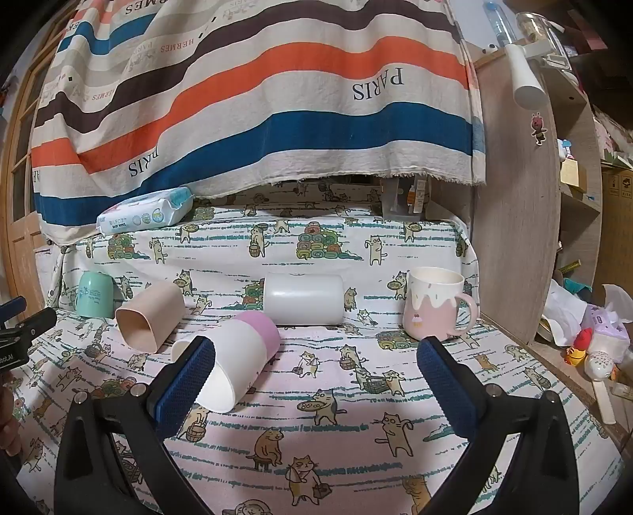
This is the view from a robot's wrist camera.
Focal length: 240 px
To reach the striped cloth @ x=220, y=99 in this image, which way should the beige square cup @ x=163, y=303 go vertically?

Up

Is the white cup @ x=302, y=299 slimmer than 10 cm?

Yes

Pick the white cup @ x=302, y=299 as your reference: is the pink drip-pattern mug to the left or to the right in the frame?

Right

